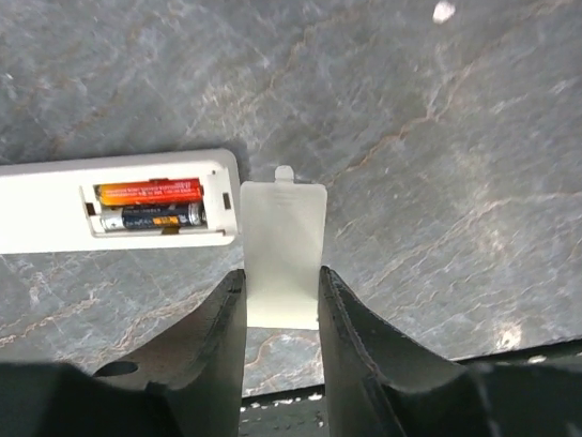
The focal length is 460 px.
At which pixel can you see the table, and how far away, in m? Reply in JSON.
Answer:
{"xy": [477, 131], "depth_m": 0.178}

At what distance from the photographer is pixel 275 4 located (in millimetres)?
169

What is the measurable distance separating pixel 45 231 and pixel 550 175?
206 mm

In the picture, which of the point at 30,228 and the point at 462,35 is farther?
the point at 30,228

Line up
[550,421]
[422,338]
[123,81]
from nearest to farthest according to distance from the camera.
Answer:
[550,421] → [123,81] → [422,338]

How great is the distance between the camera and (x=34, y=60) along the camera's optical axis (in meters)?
0.187

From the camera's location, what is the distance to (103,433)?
0.040 metres

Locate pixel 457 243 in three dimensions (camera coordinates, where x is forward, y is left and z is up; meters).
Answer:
(0.196, -0.070, -0.011)

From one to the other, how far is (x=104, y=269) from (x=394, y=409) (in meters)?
0.202

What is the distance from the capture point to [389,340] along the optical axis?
8.8 centimetres

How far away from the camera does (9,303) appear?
0.236 meters

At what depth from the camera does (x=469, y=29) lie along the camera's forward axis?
0.542 feet

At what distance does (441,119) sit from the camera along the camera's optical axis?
178mm

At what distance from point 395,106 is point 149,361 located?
13.7 cm

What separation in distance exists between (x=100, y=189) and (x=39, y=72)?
5.6 centimetres

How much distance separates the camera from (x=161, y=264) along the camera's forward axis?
0.709 feet

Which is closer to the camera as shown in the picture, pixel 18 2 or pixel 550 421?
pixel 550 421

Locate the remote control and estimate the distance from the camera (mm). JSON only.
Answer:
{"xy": [8, 216], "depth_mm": 191}

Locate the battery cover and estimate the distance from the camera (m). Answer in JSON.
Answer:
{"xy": [282, 227], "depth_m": 0.135}

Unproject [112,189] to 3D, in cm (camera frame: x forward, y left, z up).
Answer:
(18.3, 7.1, 1.2)
